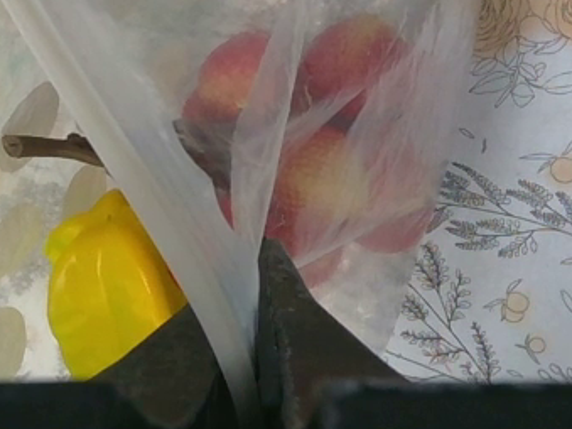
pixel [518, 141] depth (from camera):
30.9 cm
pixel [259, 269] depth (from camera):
12.5 cm
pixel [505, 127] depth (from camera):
30.9 cm
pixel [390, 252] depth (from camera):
31.6 cm
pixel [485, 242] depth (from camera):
31.8 cm
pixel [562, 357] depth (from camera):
32.0 cm
